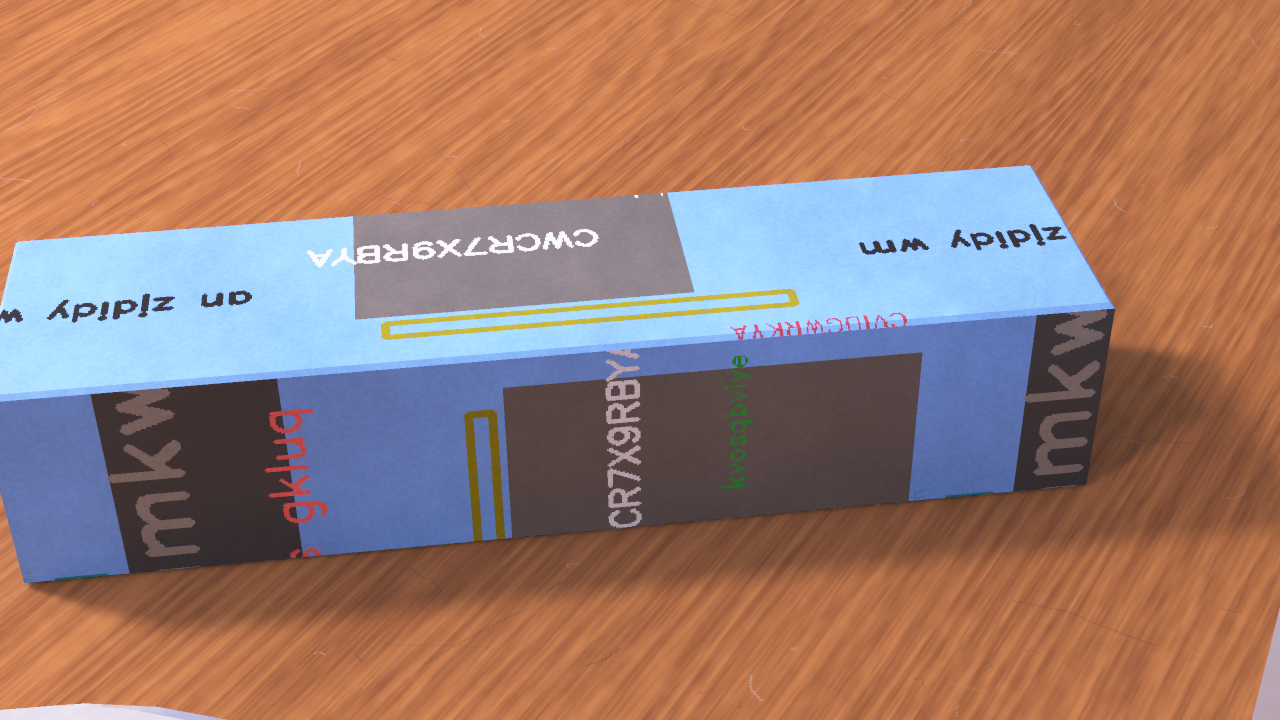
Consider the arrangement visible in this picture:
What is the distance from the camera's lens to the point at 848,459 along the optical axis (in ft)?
1.078

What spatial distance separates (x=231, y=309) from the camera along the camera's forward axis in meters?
0.318

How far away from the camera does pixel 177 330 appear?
1.027 feet

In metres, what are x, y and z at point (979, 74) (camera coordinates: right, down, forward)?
(0.081, -0.069, 0.465)

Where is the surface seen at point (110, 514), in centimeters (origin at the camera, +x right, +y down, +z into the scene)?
(-8.6, 2.5, 31.5)

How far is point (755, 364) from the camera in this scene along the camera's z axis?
0.314 meters

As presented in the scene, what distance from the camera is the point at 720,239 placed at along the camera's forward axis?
0.334 m

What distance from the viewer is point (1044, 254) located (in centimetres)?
32.9

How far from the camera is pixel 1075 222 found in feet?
1.347

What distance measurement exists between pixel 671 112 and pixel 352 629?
18.0 cm

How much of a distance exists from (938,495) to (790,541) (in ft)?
0.092

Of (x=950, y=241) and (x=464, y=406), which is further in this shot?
(x=950, y=241)

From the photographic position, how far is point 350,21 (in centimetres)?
49.1

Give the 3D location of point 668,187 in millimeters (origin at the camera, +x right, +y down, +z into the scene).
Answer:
(6, -38, 424)

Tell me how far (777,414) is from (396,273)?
0.224 feet

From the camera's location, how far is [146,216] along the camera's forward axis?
41.6 centimetres

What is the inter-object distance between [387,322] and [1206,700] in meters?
0.142

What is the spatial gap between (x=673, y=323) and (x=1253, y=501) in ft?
0.354

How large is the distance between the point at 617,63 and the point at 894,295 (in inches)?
6.72
